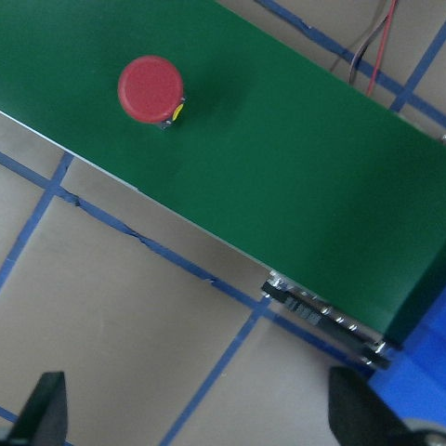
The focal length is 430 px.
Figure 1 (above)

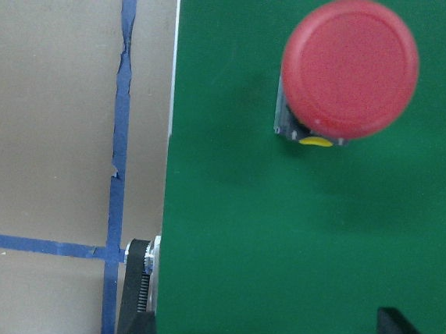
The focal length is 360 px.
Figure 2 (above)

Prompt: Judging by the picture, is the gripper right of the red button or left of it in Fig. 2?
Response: left

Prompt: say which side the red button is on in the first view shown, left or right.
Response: left

